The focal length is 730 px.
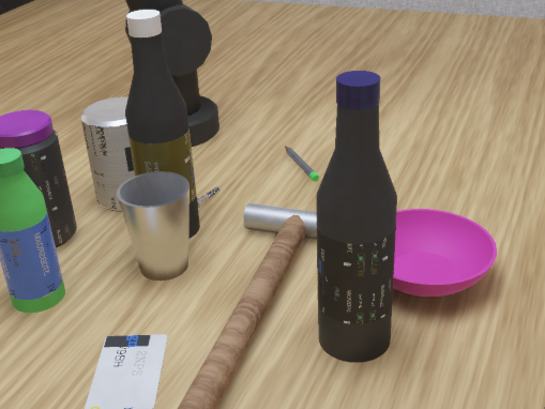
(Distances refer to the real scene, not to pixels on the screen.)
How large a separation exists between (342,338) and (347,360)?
0.86 inches

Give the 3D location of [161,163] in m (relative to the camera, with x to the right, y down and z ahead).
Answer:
(-0.108, -0.040, 0.706)

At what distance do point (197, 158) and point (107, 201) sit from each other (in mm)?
151

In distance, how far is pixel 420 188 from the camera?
82.8 cm

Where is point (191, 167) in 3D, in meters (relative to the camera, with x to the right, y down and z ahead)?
(-0.082, -0.037, 0.733)

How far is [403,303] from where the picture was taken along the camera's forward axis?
2.149ft

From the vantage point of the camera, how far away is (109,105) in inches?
31.30

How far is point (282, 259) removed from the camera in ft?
2.237

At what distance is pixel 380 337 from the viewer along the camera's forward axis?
588 mm

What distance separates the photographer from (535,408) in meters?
0.545

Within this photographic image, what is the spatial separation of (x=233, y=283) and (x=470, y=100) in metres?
0.516

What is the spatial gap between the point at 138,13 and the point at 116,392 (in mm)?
335

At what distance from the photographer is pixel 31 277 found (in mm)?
647

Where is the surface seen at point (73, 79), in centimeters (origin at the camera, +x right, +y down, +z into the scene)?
(-32.4, -20.3, 118.2)

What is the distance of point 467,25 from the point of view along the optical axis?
1.325 m

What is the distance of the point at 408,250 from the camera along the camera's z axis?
0.716 m
